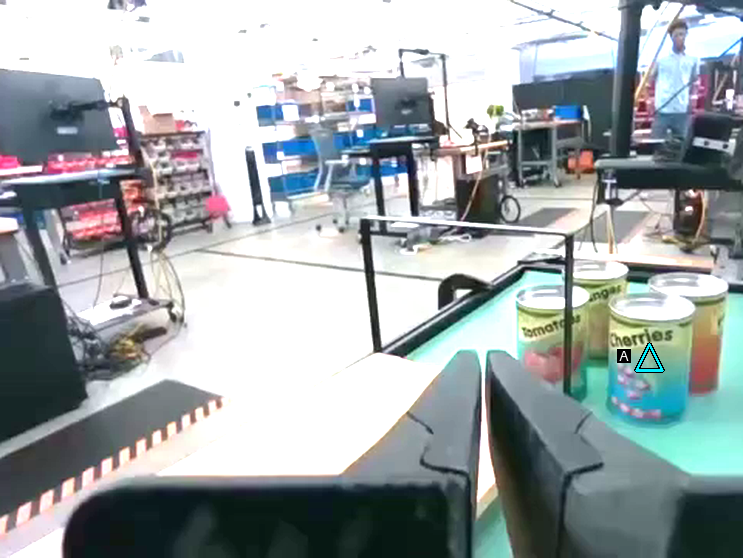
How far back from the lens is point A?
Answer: 0.395 m
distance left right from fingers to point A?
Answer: right 0.157 m
